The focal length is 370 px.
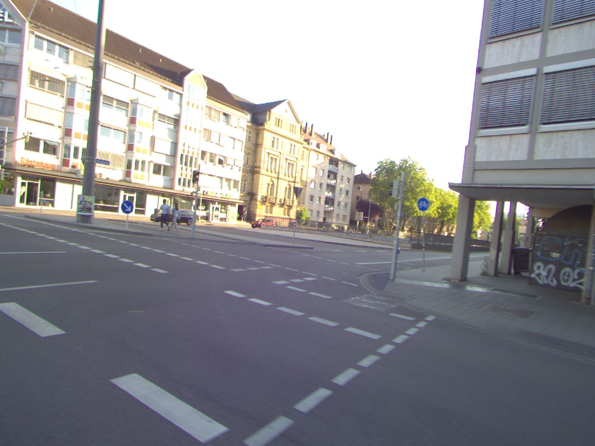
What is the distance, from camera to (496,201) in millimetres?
13216

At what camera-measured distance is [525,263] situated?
17948 mm

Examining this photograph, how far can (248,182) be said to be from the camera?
61173 mm

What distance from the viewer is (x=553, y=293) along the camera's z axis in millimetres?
12589

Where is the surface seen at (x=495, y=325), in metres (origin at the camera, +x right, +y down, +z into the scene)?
(4.02, 2.00, 7.58)

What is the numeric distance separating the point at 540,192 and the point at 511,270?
31.4 feet

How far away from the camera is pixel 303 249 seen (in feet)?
67.5

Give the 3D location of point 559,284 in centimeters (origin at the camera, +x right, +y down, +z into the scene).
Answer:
(962, 220, 1387)

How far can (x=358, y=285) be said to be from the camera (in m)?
10.8

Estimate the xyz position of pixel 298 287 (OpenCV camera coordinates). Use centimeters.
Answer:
(2, 155, 908)

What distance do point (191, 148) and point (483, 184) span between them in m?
42.1

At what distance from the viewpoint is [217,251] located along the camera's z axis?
14583 millimetres

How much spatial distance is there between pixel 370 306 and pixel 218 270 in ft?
14.2

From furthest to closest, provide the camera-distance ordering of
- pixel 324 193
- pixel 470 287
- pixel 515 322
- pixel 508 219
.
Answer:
1. pixel 324 193
2. pixel 508 219
3. pixel 470 287
4. pixel 515 322

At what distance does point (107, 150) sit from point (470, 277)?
128ft

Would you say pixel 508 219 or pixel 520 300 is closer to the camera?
pixel 520 300

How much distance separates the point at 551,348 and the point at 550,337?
86 cm

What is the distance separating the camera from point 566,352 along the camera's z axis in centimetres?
629

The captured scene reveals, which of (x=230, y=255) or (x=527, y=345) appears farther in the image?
(x=230, y=255)

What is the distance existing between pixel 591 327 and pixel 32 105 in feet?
141

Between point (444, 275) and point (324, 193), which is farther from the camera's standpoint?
point (324, 193)

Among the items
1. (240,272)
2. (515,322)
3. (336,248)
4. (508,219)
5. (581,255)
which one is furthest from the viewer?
(336,248)

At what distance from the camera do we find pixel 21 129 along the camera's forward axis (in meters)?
33.4
